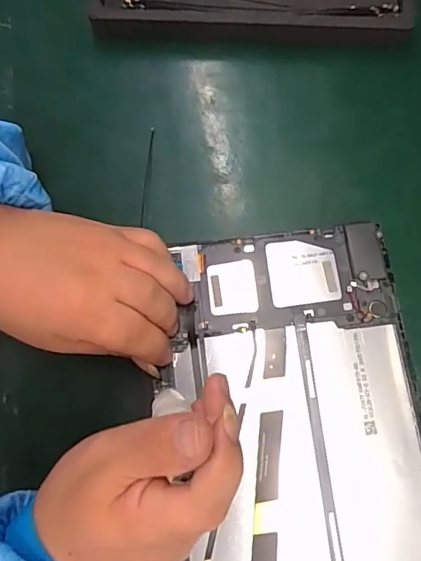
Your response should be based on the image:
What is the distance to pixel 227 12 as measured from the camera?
1.213ft

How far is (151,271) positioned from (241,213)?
0.11 m

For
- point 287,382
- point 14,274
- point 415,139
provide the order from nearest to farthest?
point 14,274, point 287,382, point 415,139

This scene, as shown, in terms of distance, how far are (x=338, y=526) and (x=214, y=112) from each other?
28.6 cm

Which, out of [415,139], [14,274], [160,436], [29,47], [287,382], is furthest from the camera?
[29,47]

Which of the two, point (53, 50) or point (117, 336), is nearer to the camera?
point (117, 336)

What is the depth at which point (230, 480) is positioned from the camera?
196 mm

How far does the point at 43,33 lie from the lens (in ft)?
1.27

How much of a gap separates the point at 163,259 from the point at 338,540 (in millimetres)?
177

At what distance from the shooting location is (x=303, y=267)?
30.0 cm

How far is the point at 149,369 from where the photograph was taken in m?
0.28

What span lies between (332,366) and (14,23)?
1.157 feet

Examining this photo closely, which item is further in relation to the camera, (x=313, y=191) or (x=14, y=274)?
(x=313, y=191)

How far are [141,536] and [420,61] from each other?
0.36 m

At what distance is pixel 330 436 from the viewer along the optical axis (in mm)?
269

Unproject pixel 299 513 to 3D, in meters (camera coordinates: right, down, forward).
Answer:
(0.049, 0.124, 0.259)

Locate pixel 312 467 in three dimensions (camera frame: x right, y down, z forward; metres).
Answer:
(0.057, 0.103, 0.265)

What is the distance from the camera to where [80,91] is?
36.8 centimetres

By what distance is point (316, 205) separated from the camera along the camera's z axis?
1.133 ft

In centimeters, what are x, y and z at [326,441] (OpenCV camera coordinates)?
(6.6, 9.0, 26.9)

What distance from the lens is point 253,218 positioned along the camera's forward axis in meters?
0.35

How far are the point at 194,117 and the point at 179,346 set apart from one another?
6.90 inches

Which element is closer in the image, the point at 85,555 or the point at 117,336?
the point at 85,555
